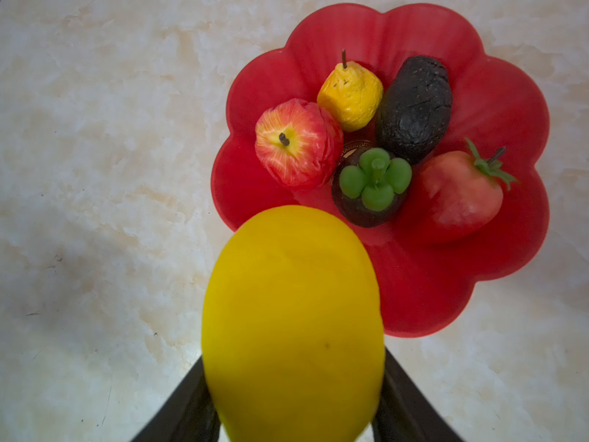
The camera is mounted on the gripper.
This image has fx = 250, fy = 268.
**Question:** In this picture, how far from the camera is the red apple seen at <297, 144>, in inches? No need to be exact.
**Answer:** About 7 inches

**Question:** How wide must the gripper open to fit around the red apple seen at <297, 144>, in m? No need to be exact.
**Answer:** About 0.07 metres

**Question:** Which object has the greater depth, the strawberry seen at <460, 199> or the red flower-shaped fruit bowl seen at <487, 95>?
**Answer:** The red flower-shaped fruit bowl

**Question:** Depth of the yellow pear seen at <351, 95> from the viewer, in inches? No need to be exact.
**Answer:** About 8 inches

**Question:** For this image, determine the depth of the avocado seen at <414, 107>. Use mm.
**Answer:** About 189 millimetres

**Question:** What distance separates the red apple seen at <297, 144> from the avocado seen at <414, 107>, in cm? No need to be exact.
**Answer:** About 9 centimetres

